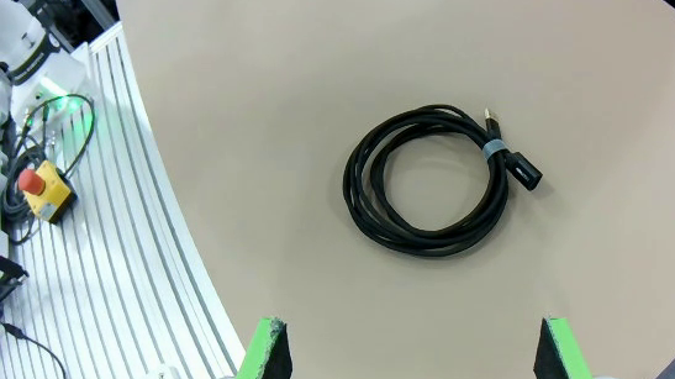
The loose coil @ (362, 179) has a width of 15.2 cm.
The loose coil @ (362, 179) is at a depth of 37.2 cm.
